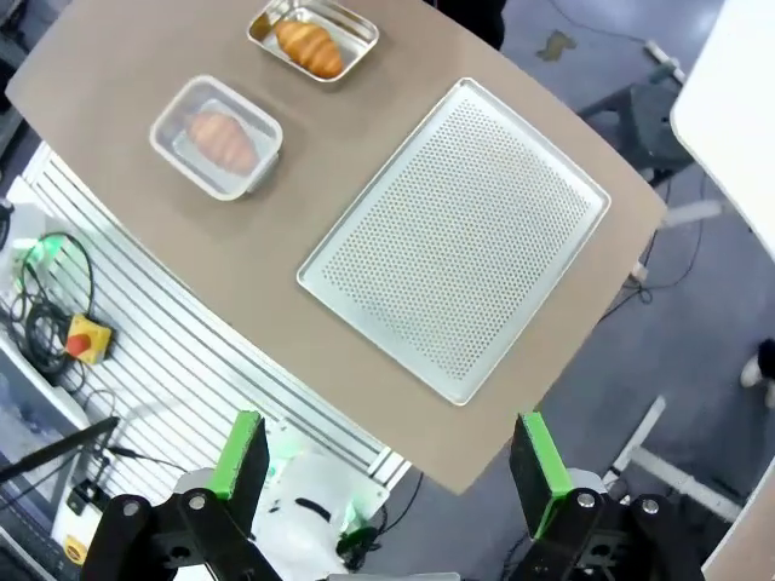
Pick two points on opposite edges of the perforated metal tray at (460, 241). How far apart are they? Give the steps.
Real size ≈ 30.9 cm
Edge pixels: (376, 173), (540, 304)
Apparent size = √((540 - 376)² + (304 - 173)²) = 210 px
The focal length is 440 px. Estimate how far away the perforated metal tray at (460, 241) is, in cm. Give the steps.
Distance from the camera = focal length × real size / apparent size = 440 × 30.9 / 210 = 64.7 cm
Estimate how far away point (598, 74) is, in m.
1.54
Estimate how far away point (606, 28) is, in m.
1.53
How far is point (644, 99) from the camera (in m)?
1.11
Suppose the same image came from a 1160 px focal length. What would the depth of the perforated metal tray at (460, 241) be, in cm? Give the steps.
Distance from the camera = focal length × real size / apparent size = 1160 × 30.9 / 210 = 170.7 cm
